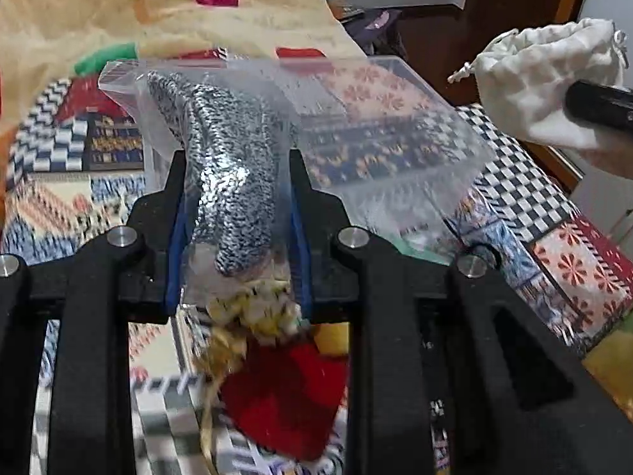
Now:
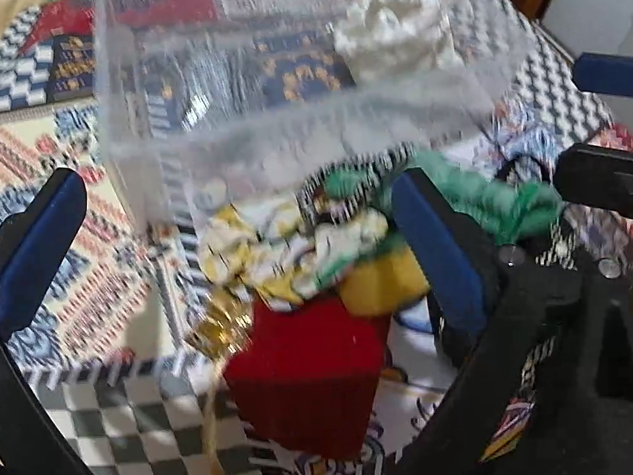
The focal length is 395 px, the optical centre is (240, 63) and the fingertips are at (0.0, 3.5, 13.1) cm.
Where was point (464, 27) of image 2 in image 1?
[444, 135]
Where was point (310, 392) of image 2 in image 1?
[285, 407]
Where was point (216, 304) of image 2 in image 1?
[219, 337]
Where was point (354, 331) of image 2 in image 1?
[322, 366]
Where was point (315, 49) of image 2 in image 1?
[313, 146]
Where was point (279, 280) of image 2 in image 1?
[268, 321]
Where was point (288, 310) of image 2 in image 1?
[273, 346]
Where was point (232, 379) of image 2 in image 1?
[225, 397]
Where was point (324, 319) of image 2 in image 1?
[301, 354]
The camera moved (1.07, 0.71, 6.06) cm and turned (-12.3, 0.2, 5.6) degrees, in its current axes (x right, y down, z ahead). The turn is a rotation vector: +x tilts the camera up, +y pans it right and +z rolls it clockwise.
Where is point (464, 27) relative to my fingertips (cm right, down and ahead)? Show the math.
Match in image 1: (444, 135)
Lens distortion: too large to triangulate
Estimated depth ≈ 25.8 cm
Right of the camera ≈ 16.6 cm
Down from the camera ≈ -2.6 cm
Offset = (right, down, depth) − fingertips = (16.6, -2.6, 25.8) − (0.0, 3.5, 13.1) = (16.6, -6.1, 12.7) cm
Between the fingers? no
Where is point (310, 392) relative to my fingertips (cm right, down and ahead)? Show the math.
Match in image 1: (285, 407)
Lens distortion: too large to triangulate
Estimated depth ≈ 11.1 cm
Right of the camera ≈ 2.7 cm
Down from the camera ≈ 12.7 cm
Offset = (right, down, depth) − fingertips = (2.7, 12.7, 11.1) − (0.0, 3.5, 13.1) = (2.7, 9.2, -2.0) cm
Between the fingers? no
